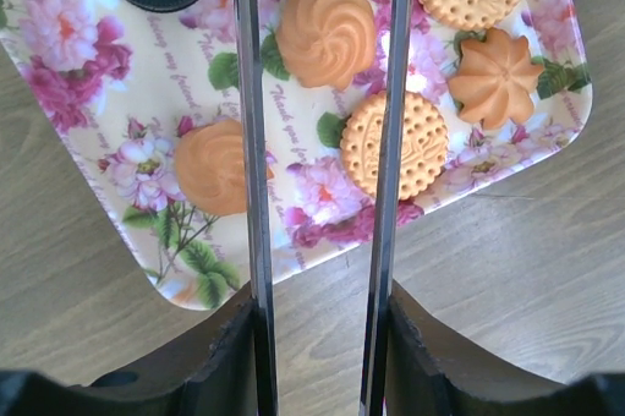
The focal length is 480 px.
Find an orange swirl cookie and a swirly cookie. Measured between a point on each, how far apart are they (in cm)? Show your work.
Orange swirl cookie: pixel (327, 37), depth ≈ 19.0 cm
Swirly cookie: pixel (209, 153), depth ≈ 20.0 cm
Gap in the image plane ≈ 6.6 cm
Depth gap = 20.0 - 19.0 = 1.0 cm
Distance = sqrt(gap in the image plane^2 + depth gap^2) = sqrt(6.6^2 + 1.0^2) = 6.7 cm
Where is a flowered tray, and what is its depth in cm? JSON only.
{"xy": [122, 77], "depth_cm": 19.8}
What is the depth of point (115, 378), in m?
0.077
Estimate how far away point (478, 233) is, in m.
0.242
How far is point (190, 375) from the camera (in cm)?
7.8
